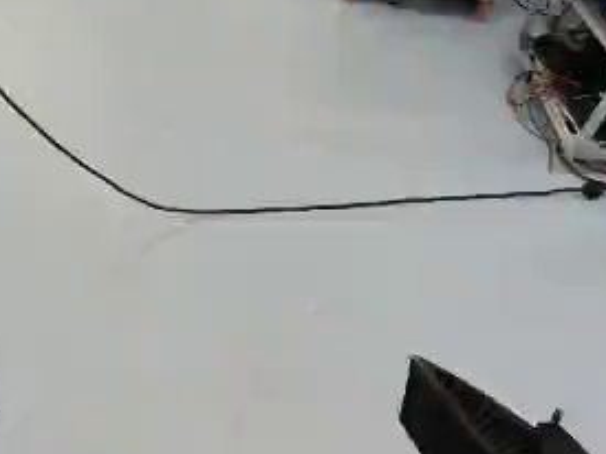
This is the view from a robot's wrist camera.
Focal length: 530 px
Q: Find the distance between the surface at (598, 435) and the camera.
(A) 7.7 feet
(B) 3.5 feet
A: (B) 3.5 feet
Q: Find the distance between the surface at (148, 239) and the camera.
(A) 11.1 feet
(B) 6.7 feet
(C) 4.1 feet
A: (C) 4.1 feet
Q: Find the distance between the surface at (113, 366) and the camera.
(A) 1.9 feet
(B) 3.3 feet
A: (B) 3.3 feet
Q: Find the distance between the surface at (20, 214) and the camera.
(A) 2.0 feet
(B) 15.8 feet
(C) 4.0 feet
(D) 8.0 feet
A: (C) 4.0 feet
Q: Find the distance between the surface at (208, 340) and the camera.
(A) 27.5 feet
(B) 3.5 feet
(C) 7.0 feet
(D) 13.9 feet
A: (B) 3.5 feet
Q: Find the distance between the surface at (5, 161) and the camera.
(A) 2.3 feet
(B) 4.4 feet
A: (B) 4.4 feet
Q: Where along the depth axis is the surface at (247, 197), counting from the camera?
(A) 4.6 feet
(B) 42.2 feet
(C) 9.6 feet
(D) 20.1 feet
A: (A) 4.6 feet
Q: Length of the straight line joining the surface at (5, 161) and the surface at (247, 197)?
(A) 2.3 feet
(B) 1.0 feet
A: (A) 2.3 feet
